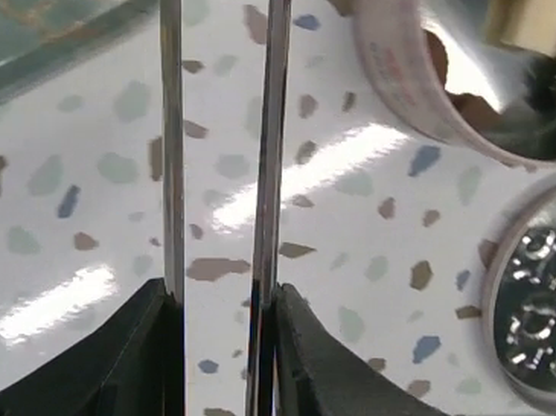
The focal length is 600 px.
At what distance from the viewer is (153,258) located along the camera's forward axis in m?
0.279

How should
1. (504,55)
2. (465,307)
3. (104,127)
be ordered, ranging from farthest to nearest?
(465,307) → (504,55) → (104,127)

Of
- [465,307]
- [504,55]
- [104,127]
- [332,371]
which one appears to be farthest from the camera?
[465,307]

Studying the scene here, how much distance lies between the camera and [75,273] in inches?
10.73

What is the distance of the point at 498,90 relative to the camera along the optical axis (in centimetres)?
29.1

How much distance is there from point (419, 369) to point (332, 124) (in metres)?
0.143

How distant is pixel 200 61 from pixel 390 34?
0.274 feet

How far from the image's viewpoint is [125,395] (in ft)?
0.278

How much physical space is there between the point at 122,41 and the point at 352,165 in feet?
0.397

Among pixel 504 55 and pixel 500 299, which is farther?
pixel 500 299

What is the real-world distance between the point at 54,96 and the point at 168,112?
5.0 cm

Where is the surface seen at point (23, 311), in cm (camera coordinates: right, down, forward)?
(-11.8, 4.8, 27.1)

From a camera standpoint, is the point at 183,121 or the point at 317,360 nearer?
the point at 317,360

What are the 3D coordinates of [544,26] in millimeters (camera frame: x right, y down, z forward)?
(119, -81, 267)

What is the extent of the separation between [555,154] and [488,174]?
0.124 ft

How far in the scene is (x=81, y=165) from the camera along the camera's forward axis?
26.1 cm

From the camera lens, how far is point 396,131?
0.290 m

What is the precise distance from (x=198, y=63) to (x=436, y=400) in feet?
0.727

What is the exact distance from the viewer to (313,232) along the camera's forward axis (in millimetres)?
293

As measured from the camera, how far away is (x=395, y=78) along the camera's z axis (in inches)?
9.85

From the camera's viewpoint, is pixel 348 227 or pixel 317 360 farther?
pixel 348 227

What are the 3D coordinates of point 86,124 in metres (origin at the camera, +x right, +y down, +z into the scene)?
(-0.085, -0.037, 0.258)

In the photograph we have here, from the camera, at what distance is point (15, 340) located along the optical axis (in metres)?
0.274
